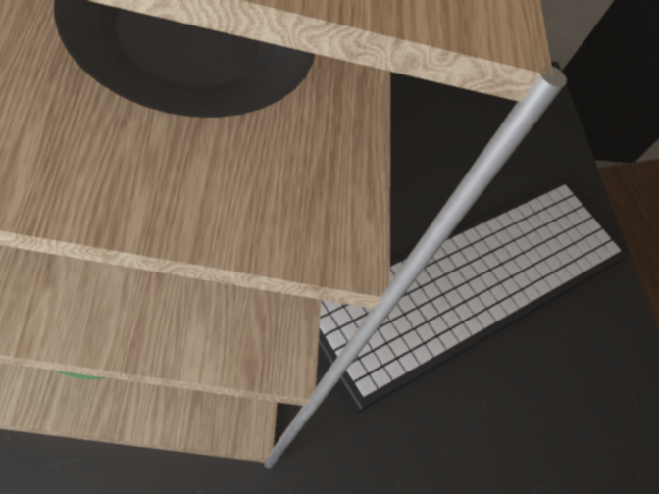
Input: Compute the depth of the point at (497, 17) in camera coordinates. No need to be exact. Reply in plain English.
Output: Estimated at 243 mm.
Input: I'd like the distance from the camera to the point at (553, 8). No need to be exact. Reply in plain English.
Output: The depth is 2499 mm.
Input: In this picture, how far from the camera is the point at (624, 196)? No need to be exact. Reply in plain English.
Output: The camera is 1407 mm from the point at (624, 196).
Input: How much larger is the depth of the point at (445, 474) than that of the point at (360, 3)? No need to be exact. Reply in plain English.
Output: 468 mm.
Input: Estimate the distance between the camera and the point at (140, 480). No need to be exact. Reply in plain English.
Output: Somewhere near 618 mm.
Input: Could you check if the point at (244, 246) is closer to the camera than 220 mm?
Output: no
Input: Taking depth into account, what's the distance between the point at (553, 8) and the point at (140, 480)? No need to be exact. Reply in plain English.
Output: About 2368 mm, straight-line.
